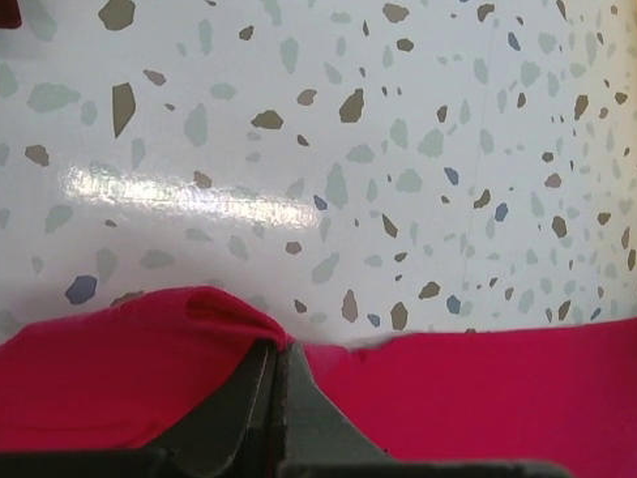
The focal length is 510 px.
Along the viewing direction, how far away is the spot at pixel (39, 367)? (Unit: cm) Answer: 22.4
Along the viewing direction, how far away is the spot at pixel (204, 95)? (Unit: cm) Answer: 27.0
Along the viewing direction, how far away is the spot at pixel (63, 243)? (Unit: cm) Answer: 23.7
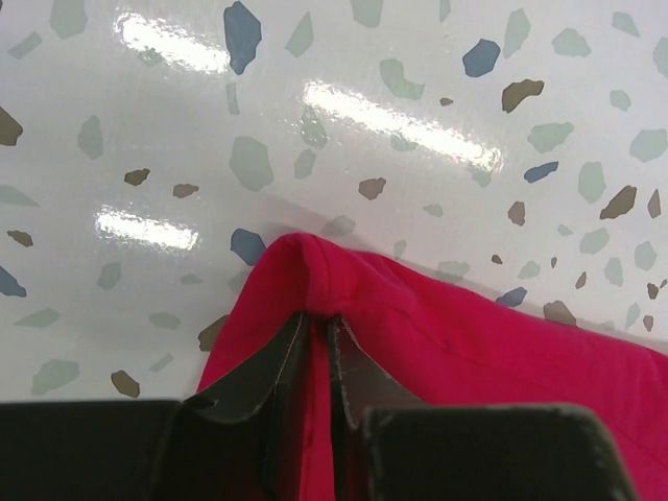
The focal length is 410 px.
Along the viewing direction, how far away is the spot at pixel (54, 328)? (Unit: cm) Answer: 15.0
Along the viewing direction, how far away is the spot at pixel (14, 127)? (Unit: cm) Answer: 13.1
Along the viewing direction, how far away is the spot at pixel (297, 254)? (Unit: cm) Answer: 15.5
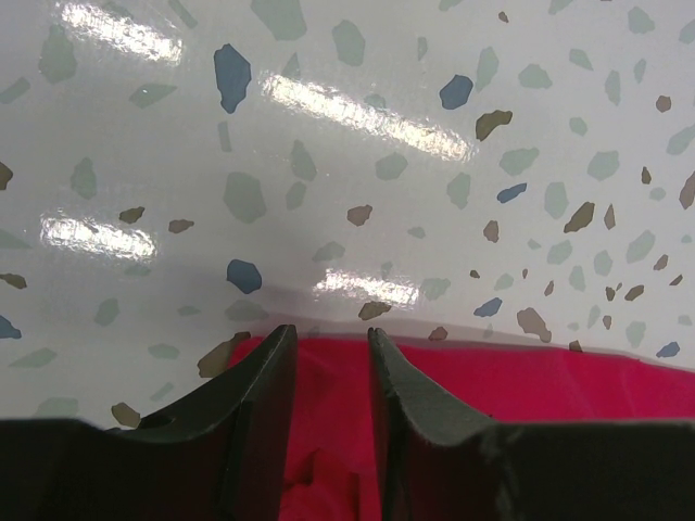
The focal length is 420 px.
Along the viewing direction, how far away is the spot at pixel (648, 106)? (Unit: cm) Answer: 20.5
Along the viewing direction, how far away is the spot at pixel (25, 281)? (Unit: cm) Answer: 14.6
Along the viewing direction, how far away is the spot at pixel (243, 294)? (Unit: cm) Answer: 17.1
